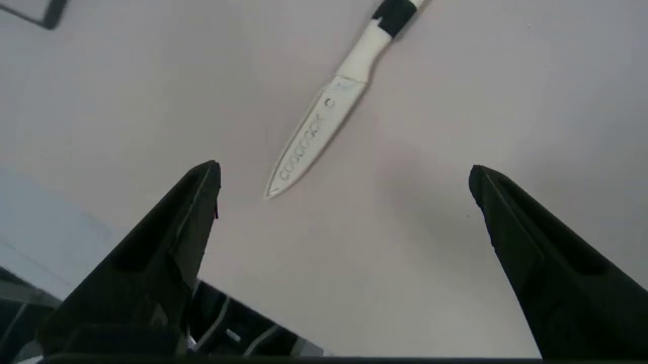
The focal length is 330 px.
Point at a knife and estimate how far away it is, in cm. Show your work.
Position in the image: (329, 111)
Endpoints: (326, 85), (356, 105)
Apparent size = sqrt((356 - 326)^2 + (105 - 85)^2) = 36 px
Physical size: about 3.0 cm
Distance from the camera = focal length * physical size / apparent size = 330 * 3.0 / 36 = 27.5 cm
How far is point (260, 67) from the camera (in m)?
0.291
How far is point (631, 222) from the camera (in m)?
0.227
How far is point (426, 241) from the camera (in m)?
0.256
